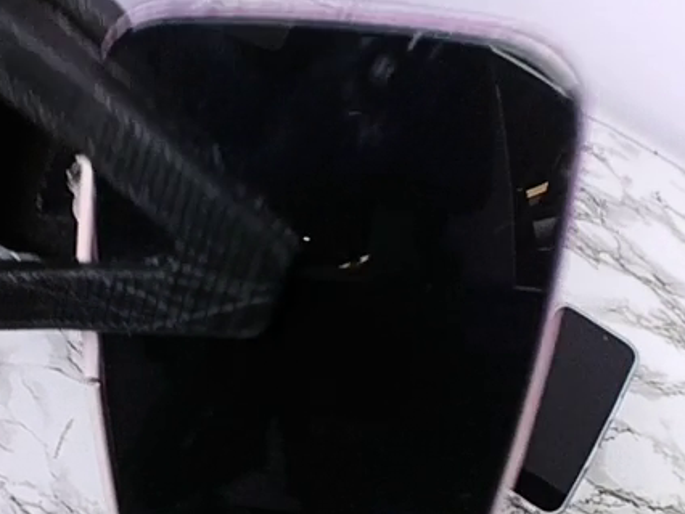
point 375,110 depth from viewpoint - 7 centimetres
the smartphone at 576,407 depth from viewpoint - 33 centimetres
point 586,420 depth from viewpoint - 32 centimetres
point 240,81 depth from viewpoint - 7 centimetres
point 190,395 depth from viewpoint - 9 centimetres
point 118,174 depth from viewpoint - 7 centimetres
